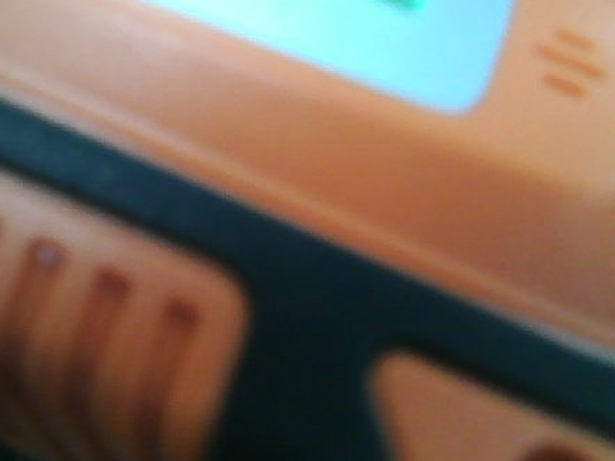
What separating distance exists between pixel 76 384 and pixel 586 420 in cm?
3.2

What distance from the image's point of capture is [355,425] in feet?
0.144

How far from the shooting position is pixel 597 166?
0.049 metres

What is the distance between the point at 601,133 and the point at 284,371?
0.028 meters

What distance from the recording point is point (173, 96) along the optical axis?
4.5cm

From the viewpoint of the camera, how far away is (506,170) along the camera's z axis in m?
0.047

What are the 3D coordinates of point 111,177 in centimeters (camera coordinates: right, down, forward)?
(-1.3, -0.3, 4.4)

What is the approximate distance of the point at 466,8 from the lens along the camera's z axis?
0.055 metres

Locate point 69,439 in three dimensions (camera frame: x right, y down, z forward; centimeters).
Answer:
(-1.7, 1.5, 5.0)

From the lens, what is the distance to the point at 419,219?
0.046m

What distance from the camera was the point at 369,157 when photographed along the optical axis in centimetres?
4.6

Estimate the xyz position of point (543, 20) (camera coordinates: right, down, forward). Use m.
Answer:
(0.019, -0.017, 0.056)

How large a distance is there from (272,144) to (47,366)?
0.067ft

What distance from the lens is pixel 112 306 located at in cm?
4.4

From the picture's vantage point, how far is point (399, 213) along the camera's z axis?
0.046 m

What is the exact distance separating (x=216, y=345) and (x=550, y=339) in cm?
2.1
